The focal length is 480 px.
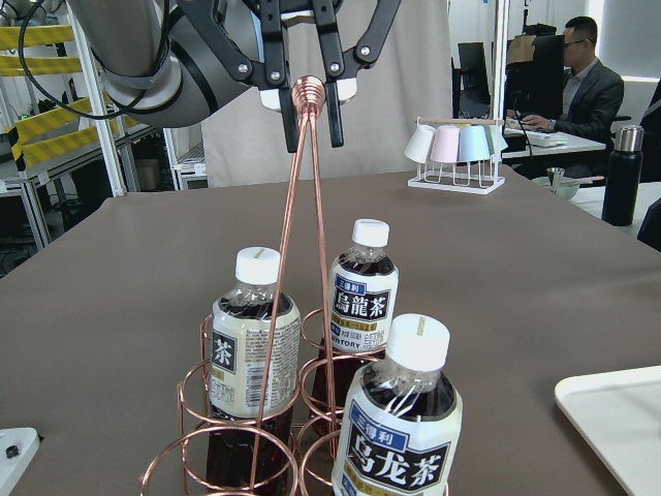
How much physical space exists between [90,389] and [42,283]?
0.404 metres

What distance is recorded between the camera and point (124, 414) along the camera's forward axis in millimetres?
527

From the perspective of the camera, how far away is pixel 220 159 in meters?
2.024

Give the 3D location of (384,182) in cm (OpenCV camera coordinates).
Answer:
(15.5, -18.7, 139.3)

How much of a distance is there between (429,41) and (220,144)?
0.945 meters

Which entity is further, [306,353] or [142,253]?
[142,253]

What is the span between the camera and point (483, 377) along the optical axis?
0.541 meters

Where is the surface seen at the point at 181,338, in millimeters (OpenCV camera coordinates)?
(-210, 128, 667)

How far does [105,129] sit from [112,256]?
1.923ft

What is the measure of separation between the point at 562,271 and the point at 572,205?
14.33 inches

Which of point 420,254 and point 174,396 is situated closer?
point 174,396

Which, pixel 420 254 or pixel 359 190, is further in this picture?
pixel 359 190

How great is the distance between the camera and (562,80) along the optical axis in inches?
78.91

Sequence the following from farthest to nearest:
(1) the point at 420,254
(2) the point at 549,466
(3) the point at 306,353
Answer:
(1) the point at 420,254
(3) the point at 306,353
(2) the point at 549,466

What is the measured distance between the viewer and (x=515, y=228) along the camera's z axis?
3.155 feet

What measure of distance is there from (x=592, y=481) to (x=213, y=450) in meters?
0.317

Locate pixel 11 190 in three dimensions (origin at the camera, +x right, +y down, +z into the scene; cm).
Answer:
(-134.4, -23.5, 200.1)

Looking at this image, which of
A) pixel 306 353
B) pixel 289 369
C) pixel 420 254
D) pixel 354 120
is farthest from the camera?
pixel 354 120

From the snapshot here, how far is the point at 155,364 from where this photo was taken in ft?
2.008

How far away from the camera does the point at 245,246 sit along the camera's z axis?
38.84 inches

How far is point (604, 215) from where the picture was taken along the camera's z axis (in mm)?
1230

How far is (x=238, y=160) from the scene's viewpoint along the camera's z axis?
79.93 inches

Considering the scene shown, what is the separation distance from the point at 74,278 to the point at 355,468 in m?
0.798
